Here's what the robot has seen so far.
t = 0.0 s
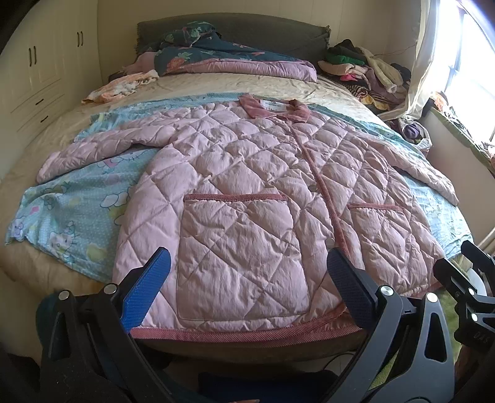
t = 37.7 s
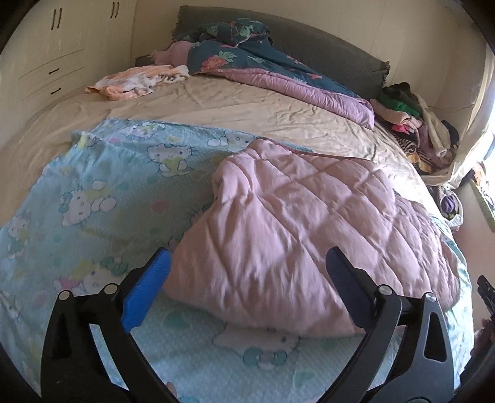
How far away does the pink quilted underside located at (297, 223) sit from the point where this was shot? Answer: ~7.2in
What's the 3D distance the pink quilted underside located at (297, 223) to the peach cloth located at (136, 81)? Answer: ~33.7in
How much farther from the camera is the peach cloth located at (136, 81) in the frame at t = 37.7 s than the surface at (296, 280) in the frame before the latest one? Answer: 16.2in
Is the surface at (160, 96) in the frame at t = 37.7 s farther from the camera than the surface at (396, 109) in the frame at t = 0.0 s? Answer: no
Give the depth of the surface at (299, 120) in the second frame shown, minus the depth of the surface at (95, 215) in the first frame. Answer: 17.1in
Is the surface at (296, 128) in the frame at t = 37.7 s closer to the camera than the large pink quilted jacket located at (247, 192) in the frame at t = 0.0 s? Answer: no
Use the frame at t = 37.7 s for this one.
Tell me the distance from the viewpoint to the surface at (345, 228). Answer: ~7.2in
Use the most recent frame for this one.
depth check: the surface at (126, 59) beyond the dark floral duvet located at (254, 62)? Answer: yes
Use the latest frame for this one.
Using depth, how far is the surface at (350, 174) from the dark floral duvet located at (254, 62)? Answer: ~37.2in
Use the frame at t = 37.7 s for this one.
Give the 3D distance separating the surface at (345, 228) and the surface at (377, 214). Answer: ~2.6in
